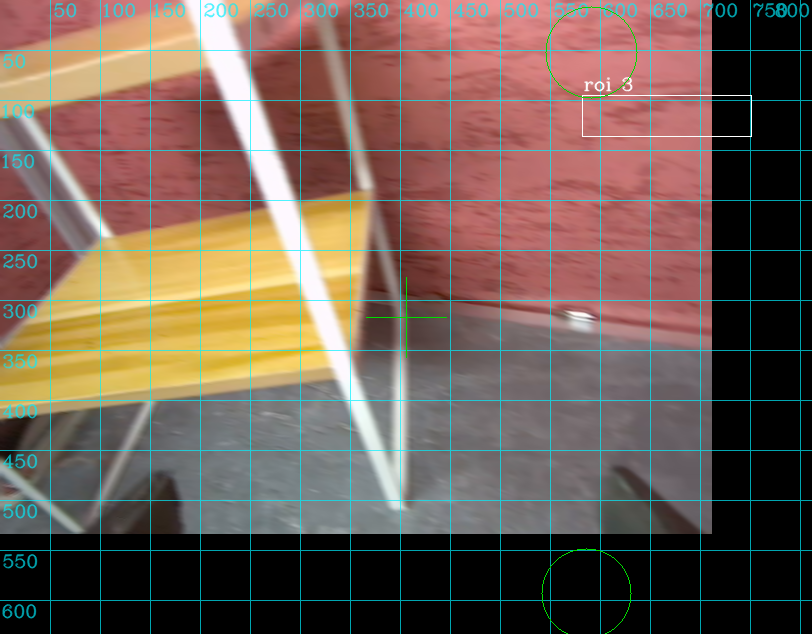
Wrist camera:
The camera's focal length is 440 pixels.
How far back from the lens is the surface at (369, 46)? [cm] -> Maybe 38.8 centimetres.
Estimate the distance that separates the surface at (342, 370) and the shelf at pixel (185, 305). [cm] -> It comes to 15.3 centimetres.
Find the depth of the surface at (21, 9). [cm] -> It's roughly 55.8 centimetres from the lens.
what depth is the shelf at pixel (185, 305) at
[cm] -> 34.6 centimetres from the camera.
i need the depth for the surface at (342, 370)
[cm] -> 25.8 centimetres or so.
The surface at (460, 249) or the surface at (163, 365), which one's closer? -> It's the surface at (163, 365).
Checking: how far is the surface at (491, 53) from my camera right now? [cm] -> The depth is 34.6 centimetres.
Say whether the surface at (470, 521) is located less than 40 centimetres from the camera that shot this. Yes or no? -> yes
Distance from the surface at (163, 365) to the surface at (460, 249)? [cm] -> My estimate is 31.7 centimetres.
